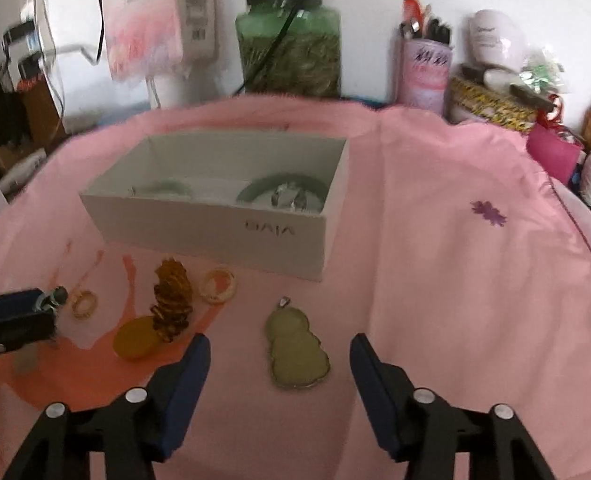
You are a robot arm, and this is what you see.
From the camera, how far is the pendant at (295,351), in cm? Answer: 13.1 cm
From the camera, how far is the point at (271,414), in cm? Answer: 11.0 cm
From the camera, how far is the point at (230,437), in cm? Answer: 10.2 cm
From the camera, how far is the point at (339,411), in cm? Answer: 10.9 cm
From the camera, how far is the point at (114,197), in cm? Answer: 16.3 cm
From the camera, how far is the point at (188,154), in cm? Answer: 24.2 cm
